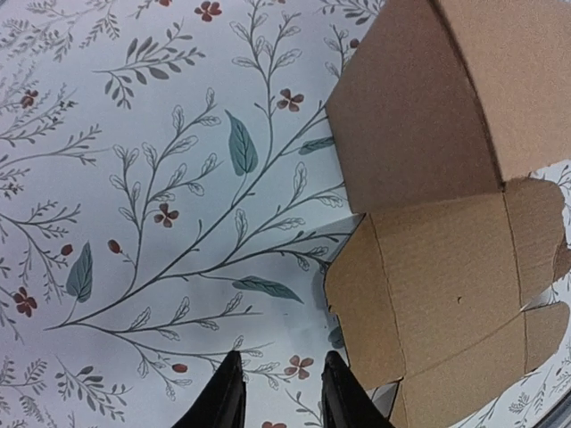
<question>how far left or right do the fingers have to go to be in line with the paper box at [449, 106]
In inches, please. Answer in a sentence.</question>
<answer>I need to move sideways to line up with the paper box at [449, 106], and the move is 1.6 inches to the right.</answer>
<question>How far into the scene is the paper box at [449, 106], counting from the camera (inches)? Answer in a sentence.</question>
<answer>The camera sees the paper box at [449, 106] at a depth of 2.5 inches.</answer>
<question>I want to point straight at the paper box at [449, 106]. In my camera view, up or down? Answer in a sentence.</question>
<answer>To face the paper box at [449, 106] head-on, the arm should shift in its camera frame up.</answer>
